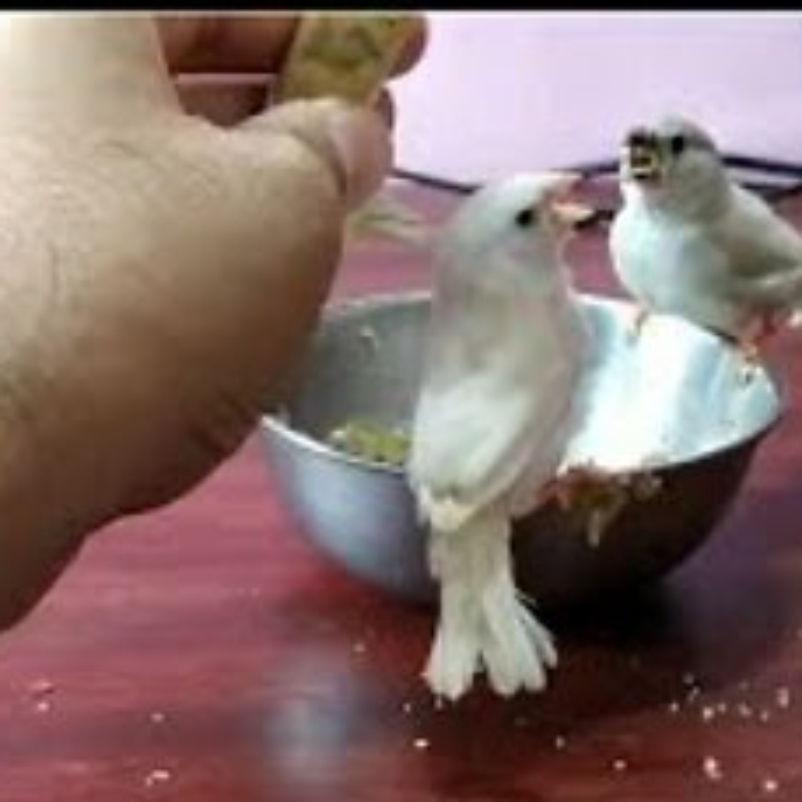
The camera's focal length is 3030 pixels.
The distance from the camera to the stainless steel bowl at <621, 429> is 71.2 centimeters.
The actual distance between the point at <586, 145> and the stainless steel bowl at <621, 429> is close to 23.4 centimeters.
Relative to the camera, the point at <327, 754> sits at a depth of 60.5 centimeters.
The estimated depth of the point at <422, 677> from the camera is 63.2 centimeters.
The point at <586, 145> sits 92.8 centimeters from the camera.
The point at <155, 211> sits 55.8 centimeters from the camera.
